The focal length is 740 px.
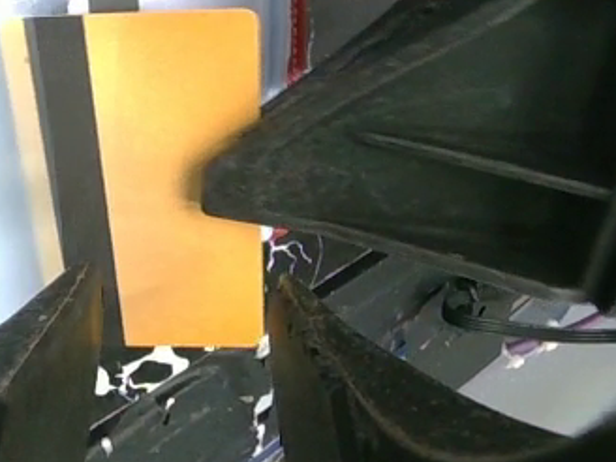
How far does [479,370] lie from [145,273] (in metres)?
0.32

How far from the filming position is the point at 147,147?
0.16 m

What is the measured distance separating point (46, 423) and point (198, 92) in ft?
0.27

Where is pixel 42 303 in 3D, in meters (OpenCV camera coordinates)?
(-0.043, 0.012, 0.117)

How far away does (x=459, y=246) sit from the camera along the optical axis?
15.9cm

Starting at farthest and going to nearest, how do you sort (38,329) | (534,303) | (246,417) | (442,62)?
(534,303) → (246,417) → (442,62) → (38,329)

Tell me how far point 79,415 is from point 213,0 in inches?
4.52

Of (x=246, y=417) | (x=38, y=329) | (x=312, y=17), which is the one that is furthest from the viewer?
(x=246, y=417)

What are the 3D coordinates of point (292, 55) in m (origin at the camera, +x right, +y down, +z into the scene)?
(-0.005, -0.052, 0.217)

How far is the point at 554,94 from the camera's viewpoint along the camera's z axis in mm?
145

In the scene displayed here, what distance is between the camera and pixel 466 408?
0.09m

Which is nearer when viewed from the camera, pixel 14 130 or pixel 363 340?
pixel 363 340

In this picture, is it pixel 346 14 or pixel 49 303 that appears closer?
pixel 49 303

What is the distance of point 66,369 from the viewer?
0.10 meters

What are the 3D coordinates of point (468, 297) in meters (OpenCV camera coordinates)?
(0.076, 0.032, 0.373)

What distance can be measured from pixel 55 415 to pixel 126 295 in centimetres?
7.8

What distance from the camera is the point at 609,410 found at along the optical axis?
0.67 m

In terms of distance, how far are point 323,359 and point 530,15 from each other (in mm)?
77

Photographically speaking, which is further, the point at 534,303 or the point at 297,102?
the point at 534,303

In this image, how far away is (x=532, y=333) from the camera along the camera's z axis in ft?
1.31

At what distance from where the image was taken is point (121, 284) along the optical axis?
17.1 centimetres

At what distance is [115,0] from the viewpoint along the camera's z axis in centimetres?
17.0

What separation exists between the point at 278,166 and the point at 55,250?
67 mm
